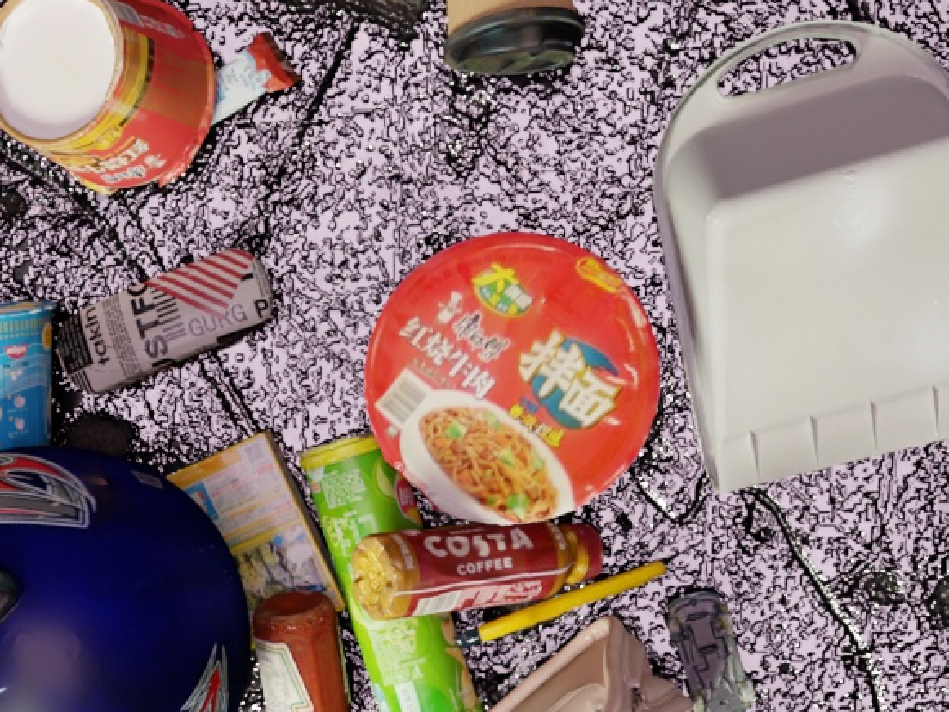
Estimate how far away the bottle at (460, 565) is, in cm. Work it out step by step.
Endpoints: (350, 578), (602, 549)
Physical size ~ 16.8 cm
Apparent size = sqrt((602 - 350)**2 + (578 - 549)**2) = 254 px
Focal length ~ 1500 px
Distance = focal length * physical size / apparent size = 1500 * 16.8 / 254 = 99.2 cm
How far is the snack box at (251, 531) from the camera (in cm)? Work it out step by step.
Endpoints: (256, 434), (340, 611)
Physical size ~ 14.1 cm
Apparent size = sqrt((340 - 256)**2 + (611 - 434)**2) = 196 px
Distance = focal length * physical size / apparent size = 1500 * 14.1 / 196 = 107.9 cm
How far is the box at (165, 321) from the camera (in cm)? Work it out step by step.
Endpoints: (60, 367), (269, 277)
Physical size ~ 16.2 cm
Apparent size = sqrt((269 - 60)**2 + (367 - 277)**2) = 228 px
Distance = focal length * physical size / apparent size = 1500 * 16.2 / 228 = 106.6 cm
